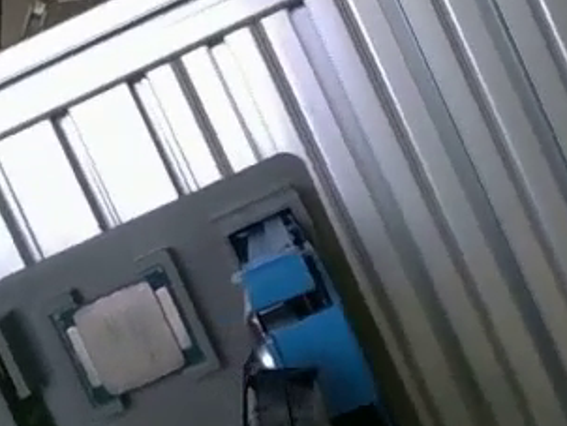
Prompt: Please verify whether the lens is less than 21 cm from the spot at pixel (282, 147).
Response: no

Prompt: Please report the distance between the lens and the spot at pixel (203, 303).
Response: around 33.1 cm

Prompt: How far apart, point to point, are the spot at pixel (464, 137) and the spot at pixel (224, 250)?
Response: around 12.0 cm

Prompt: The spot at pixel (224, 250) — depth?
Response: around 33.1 cm

